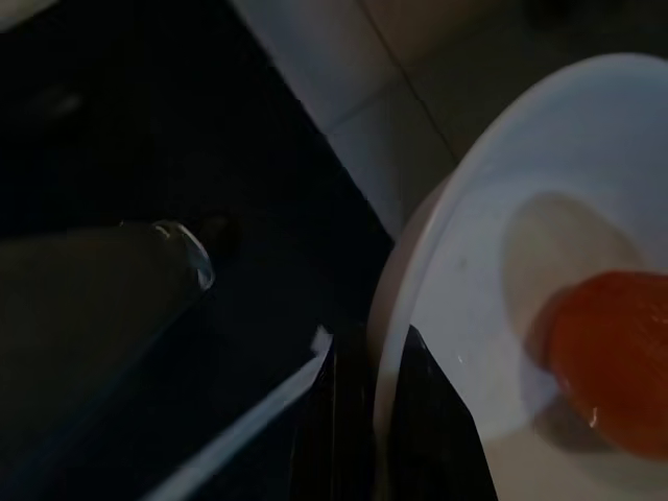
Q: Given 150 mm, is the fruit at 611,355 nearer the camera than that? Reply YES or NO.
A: YES
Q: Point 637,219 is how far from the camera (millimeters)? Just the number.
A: 143
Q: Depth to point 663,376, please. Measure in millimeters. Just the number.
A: 112
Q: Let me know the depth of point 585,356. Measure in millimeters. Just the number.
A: 125
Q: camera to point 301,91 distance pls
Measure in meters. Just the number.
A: 0.647
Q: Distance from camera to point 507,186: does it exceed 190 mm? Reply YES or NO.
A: NO
